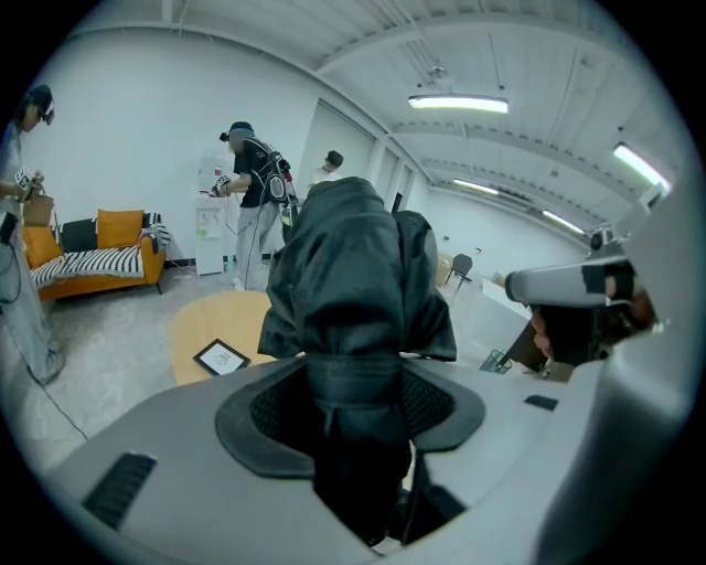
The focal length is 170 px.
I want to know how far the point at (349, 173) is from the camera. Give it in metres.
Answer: 2.77
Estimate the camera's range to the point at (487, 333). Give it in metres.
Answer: 1.53
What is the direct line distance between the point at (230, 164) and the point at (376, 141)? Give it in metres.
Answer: 2.77
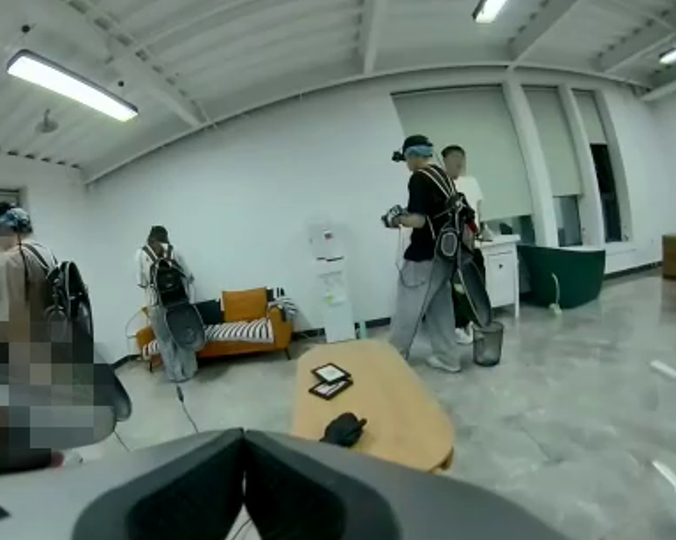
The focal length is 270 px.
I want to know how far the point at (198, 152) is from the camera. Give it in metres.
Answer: 2.65
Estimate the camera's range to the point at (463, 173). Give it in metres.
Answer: 2.52
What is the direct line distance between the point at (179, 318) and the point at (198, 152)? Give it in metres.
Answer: 1.92
